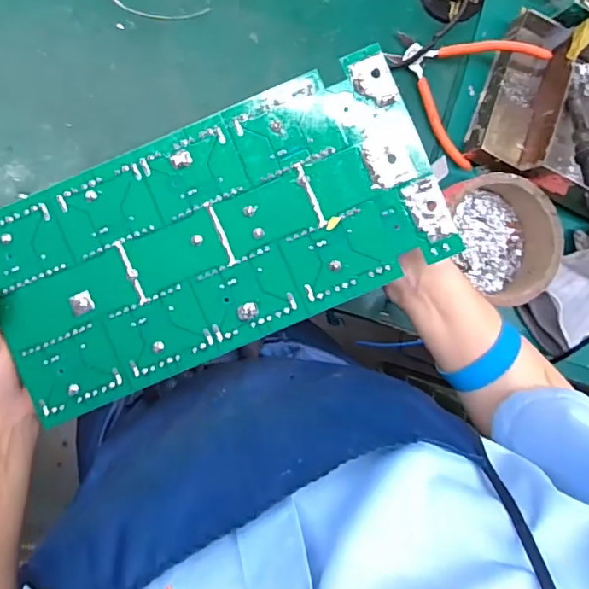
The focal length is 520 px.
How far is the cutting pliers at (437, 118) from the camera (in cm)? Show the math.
Opposite edges: (544, 47), (457, 168)
True size across the line of sight: about 14.9 cm
Size in pixels = sqrt((544 - 457)^2 + (168 - 47)^2) = 149 px
Distance = focal length * true size / size in pixels = 520 * 14.9 / 149 = 52.0 cm
